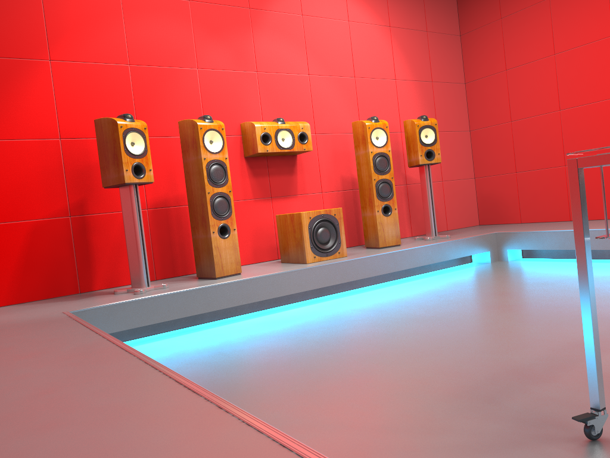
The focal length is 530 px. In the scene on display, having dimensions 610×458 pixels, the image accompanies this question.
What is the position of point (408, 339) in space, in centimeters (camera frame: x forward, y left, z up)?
(235, -46, -49)

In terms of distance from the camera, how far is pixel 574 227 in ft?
4.12

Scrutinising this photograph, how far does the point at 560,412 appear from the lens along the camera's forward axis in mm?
1437

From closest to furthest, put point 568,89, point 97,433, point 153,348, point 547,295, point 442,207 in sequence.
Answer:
point 97,433, point 153,348, point 547,295, point 568,89, point 442,207

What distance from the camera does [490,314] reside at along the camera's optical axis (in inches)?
104

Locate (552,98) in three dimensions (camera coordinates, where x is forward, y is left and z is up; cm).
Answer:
(479, -224, 119)

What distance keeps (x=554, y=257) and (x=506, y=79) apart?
6.22 ft

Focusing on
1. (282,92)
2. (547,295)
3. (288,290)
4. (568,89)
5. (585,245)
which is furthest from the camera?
(568,89)

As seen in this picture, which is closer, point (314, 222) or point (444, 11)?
point (314, 222)

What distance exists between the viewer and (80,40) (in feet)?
11.4

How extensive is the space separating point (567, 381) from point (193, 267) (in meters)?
2.74

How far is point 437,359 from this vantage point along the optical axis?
2.02 m

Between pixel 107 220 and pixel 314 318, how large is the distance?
157 cm

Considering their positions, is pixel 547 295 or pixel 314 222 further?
pixel 314 222

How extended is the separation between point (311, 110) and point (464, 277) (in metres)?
1.85

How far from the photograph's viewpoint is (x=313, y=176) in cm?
445

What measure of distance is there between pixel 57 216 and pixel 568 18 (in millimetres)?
4415

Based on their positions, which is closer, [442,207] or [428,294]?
[428,294]

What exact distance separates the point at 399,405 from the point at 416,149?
124 inches

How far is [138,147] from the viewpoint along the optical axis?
313 centimetres

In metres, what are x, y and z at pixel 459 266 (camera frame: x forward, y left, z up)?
(4.49, -1.31, -0.32)

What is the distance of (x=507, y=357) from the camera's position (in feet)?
6.41

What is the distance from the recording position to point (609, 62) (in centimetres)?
435
